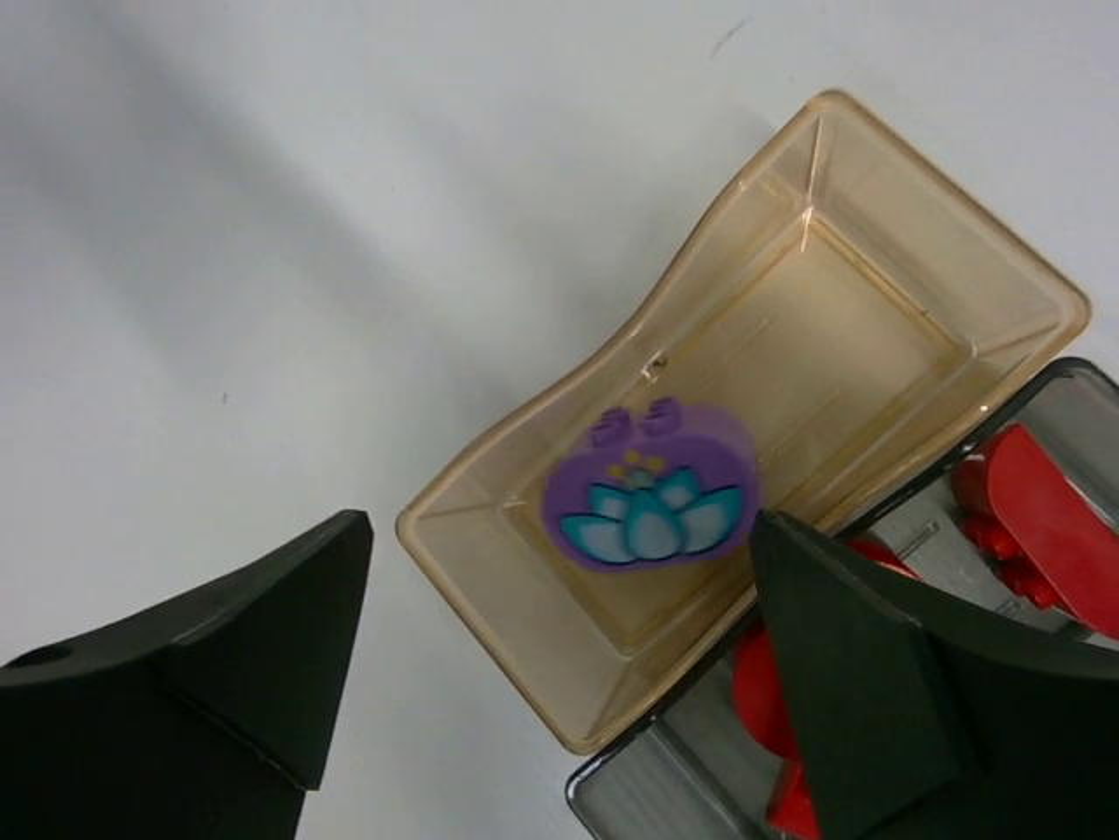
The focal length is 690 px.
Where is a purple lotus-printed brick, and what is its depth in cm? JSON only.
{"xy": [654, 490], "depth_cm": 18.9}
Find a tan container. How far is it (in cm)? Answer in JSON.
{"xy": [845, 301], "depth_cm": 22.1}
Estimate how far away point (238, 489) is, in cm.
27.9
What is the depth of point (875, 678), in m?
0.092
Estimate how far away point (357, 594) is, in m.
0.140
